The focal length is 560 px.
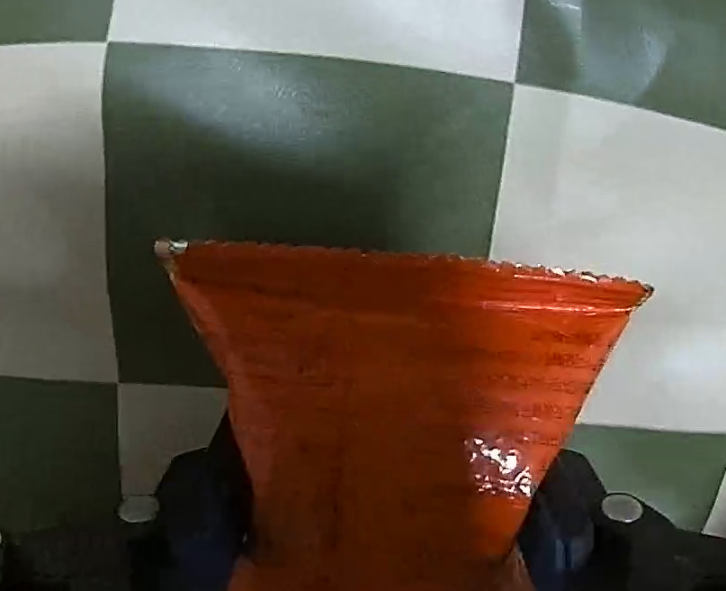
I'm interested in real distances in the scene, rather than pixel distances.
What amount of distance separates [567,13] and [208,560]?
124 mm

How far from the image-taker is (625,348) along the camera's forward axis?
121mm

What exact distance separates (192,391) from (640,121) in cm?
11.6

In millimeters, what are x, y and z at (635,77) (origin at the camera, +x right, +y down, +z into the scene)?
(60, -47, 105)

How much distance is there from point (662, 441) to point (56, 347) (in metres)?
0.151

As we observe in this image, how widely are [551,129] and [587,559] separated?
83 mm

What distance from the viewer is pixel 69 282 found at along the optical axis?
0.361 feet

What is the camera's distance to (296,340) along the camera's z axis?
0.077 meters

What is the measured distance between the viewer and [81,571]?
0.066 meters

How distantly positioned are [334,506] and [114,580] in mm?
36

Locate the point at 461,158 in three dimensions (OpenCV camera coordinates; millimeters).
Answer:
(20, -28, 109)

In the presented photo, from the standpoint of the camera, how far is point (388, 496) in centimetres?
8.3

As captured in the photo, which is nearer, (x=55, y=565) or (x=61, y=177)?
(x=55, y=565)

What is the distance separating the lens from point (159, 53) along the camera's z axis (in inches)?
3.93

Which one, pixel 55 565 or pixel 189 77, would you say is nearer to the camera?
pixel 55 565

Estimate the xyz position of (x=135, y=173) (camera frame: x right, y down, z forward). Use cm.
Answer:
(-4.7, -2.5, 10.7)

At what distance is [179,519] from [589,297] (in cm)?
7.0

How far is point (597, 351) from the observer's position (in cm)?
7.6

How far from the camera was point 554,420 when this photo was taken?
80 mm

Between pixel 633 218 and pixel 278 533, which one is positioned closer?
pixel 278 533

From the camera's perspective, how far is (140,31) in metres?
0.099
